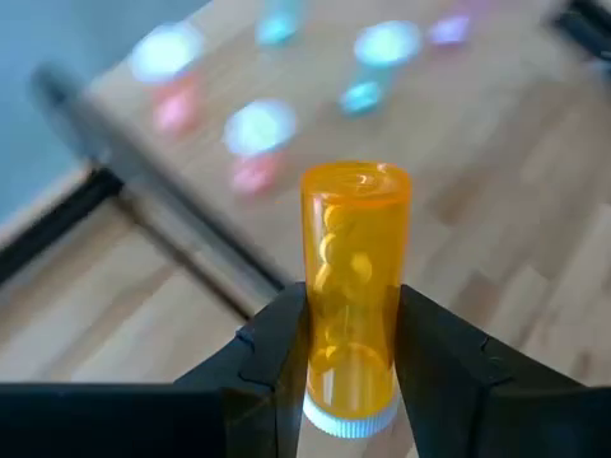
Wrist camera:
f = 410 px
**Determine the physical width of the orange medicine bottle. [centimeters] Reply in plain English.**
The orange medicine bottle is approximately 2.1 cm in width.

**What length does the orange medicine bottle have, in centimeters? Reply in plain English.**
The actual length of the orange medicine bottle is close to 6.0 cm.

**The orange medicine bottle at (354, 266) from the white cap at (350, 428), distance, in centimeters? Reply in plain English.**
Taking depth into account, the orange medicine bottle and the white cap are 4.1 cm apart.

